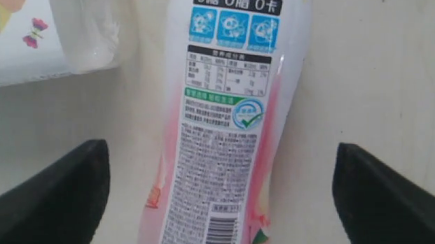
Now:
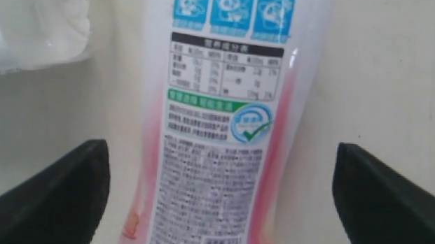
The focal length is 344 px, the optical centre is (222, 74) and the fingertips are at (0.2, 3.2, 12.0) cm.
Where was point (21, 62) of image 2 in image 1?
[71, 68]
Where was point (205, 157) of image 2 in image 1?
[213, 139]
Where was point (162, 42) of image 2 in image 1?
[180, 52]
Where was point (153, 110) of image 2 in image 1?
[173, 104]
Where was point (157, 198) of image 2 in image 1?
[175, 173]
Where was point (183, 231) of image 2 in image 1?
[196, 198]
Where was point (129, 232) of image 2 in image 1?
[152, 203]
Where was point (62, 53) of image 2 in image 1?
[99, 61]
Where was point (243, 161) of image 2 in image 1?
[242, 143]
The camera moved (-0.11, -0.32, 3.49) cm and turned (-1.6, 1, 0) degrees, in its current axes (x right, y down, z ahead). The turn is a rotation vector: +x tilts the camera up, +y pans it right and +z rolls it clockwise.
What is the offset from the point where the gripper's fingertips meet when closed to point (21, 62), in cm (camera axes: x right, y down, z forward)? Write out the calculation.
Same point in image 1: (71, 68)
Lens distortion: small
With the camera's turn undone = (71, 68) rotated by (1.6, -1, 0) degrees = (64, 58)
Shift in x = 64 - 21 = 43 px
Pixels from centre = 64 - 222 = -158 px
Depth = (focal length * move right - pixels from centre * move ahead) / shift = (344 * (-0.11) - (-158) * 3.49) / 43 = (-37.84 - (-551.42)) / 43 = 513.58 / 43 = 11.9 cm
Right of the camera = (x - centre x) * depth / focal length = (21 - 222) * 11.9 / 344 = -7.0 cm
Down from the camera = (y - centre y) * depth / focal length = (62 - 74) * 11.9 / 344 = -0.4 cm
From the fingertips = (right, down, depth) - fingertips = (-7.0, -0.4, 11.9) - (0.2, 3.2, 12.0) = (-7.2, -3.6, -0.1) cm
Would the fingertips close on that exact spot? no
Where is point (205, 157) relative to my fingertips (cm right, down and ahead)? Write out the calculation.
Same point in image 1: (213, 139)
Lens distortion: small
With the camera's turn undone = (213, 139) rotated by (1.6, -1, 0) degrees = (207, 129)
Shift in y = 129 - 157 = -28 px
Pixels from centre = 129 - 74 = 55 px
Depth = (focal length * move down - pixels from centre * move ahead) / shift = (344 * (-0.32) - 55 * 3.49) / (-28) = (-110.08 - 191.95) / (-28) = -302.03 / (-28) = 10.8 cm
Right of the camera = (x - centre x) * depth / focal length = (205 - 222) * 10.8 / 344 = -0.5 cm
Down from the camera = (y - centre y) * depth / focal length = (157 - 74) * 10.8 / 344 = 2.6 cm
From the fingertips = (right, down, depth) - fingertips = (-0.5, 2.6, 10.8) - (0.2, 3.2, 12.0) = (-0.7, -0.6, -1.2) cm
Would the fingertips close on that exact spot? yes
